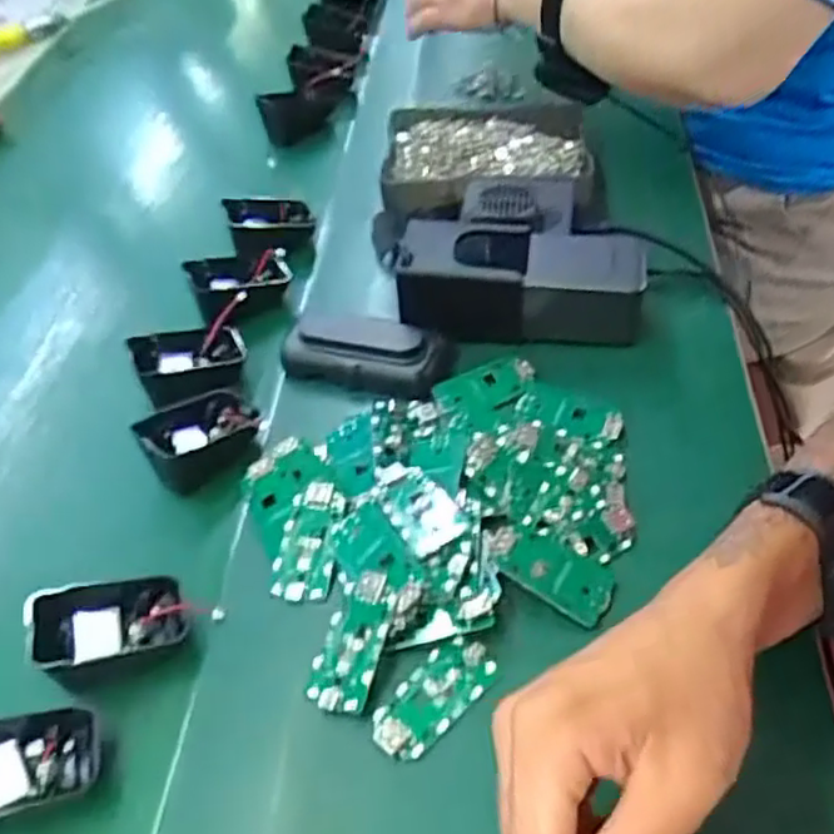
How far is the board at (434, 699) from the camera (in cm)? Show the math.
Opposite edges: (484, 645), (381, 750)
Actual size ≈ 6.9 cm
Apparent size = √((484 − 381)² + (750 − 645)²) = 147 px
Focal length ≈ 800 px
Distance from the camera = focal length × actual size / apparent size = 800 × 6.9 / 147 = 37.6 cm
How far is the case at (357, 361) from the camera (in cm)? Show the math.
Opposite edges: (285, 337), (450, 370)
Actual size ≈ 10.7 cm
Apparent size = √((450 − 285)² + (370 − 337)²) = 168 px
Distance from the camera = focal length × actual size / apparent size = 800 × 10.7 / 168 = 51.0 cm
